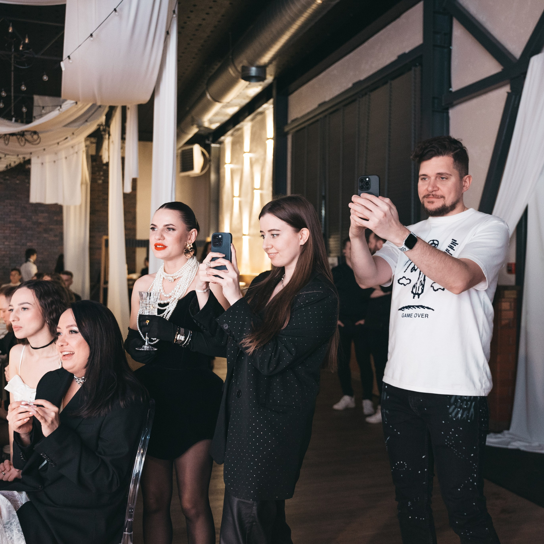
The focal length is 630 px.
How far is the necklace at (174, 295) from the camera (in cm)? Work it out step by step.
Opposite edges: (192, 257), (158, 315)
Real size parallel to the image plane ≈ 24.8 cm
Size in the image = √((192 − 158)² + (315 − 257)²) = 67 px
Depth = focal length × real size / size in the image = 630 × 24.8 / 67 = 233.2 cm
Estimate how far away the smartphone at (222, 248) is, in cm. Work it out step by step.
Opposite edges: (221, 232), (220, 270)
Real size parallel to the image plane ≈ 11.7 cm
Size in the image = √((221 − 220)² + (270 − 232)²) = 38 px
Depth = focal length × real size / size in the image = 630 × 11.7 / 38 = 194.0 cm
